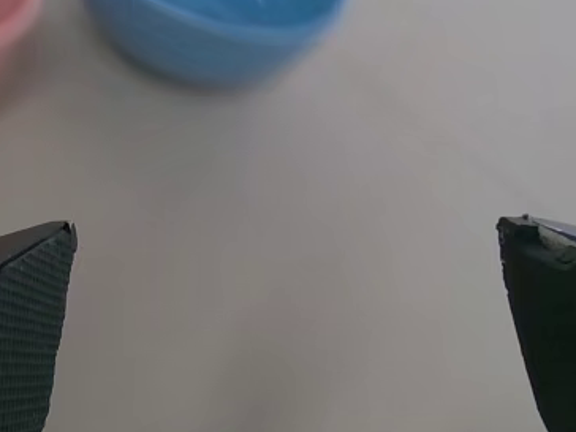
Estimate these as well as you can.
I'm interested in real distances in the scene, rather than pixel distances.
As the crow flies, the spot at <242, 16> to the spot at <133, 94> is 8.2 cm.
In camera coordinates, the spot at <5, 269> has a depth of 7.4 cm.
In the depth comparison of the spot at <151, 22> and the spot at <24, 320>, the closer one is the spot at <24, 320>.
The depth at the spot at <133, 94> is 28.4 cm.
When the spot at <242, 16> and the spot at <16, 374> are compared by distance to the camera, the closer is the spot at <16, 374>.
